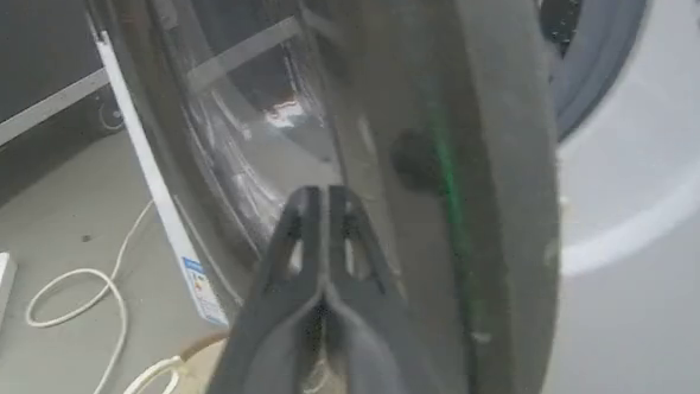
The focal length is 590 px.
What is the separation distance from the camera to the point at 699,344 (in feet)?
1.349

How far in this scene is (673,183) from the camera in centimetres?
37.5

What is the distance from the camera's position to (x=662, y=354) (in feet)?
1.414

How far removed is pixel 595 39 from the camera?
1.193 feet

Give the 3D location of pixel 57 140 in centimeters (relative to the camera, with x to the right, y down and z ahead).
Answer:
(-73.5, -14.4, 143.2)

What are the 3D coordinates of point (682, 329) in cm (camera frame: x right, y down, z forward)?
(23.1, 9.2, 41.2)

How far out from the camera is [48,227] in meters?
1.108

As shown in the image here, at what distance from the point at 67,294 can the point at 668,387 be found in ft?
2.796

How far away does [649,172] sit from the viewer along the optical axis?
38.4 cm

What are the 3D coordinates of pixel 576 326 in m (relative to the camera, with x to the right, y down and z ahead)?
(0.176, 0.101, 0.460)

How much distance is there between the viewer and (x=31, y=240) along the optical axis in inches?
42.25

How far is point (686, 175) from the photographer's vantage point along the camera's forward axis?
36.7 cm

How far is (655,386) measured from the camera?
0.450 metres
